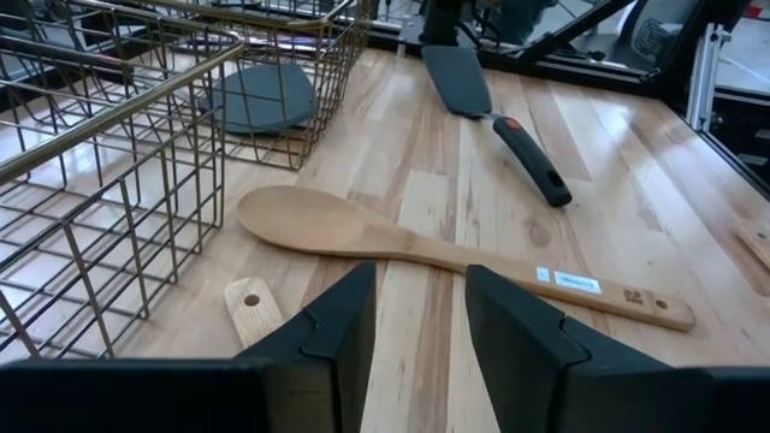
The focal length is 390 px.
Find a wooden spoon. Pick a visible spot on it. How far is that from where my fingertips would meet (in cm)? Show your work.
Where the fingertips would meet: at (423, 290), depth ≈ 11.0 cm
Wooden spoon: at (362, 235), depth ≈ 28.0 cm
Forward = object depth − fingertip depth = 28.0 − 11.0 = 17.0 cm
Right of the fingertips ≈ -2.8 cm
Down from the fingertips ≈ -1.0 cm
Distance = √(forward² + right² + down²) = √(17.0² + (-2.8)² + (-1.0)²) = 17.3 cm
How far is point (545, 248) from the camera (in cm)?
30.6
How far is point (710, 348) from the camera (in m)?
0.25
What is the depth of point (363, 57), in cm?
62.6
